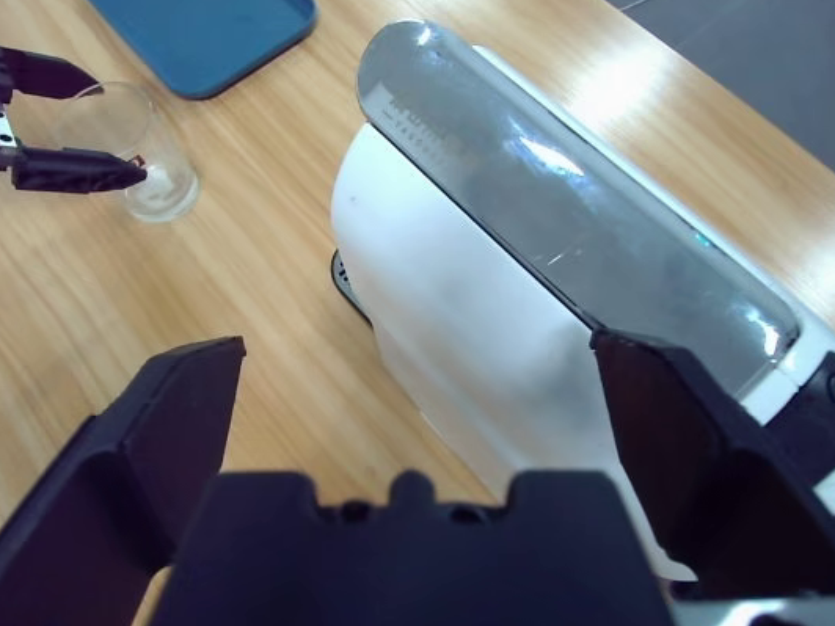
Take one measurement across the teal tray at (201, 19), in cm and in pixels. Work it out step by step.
Physical size ~ 19.9 cm
Edge pixels: (115, 32), (311, 32)
Apparent size = 311 - 115 = 196 px
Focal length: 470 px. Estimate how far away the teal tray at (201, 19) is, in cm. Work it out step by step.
Distance = focal length * physical size / apparent size = 470 * 19.9 / 196 = 47.7 cm
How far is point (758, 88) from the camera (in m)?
1.339
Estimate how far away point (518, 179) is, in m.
0.152
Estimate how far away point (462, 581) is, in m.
0.047
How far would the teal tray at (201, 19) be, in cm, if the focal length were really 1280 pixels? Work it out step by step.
Distance = focal length * physical size / apparent size = 1280 * 19.9 / 196 = 130.0 cm
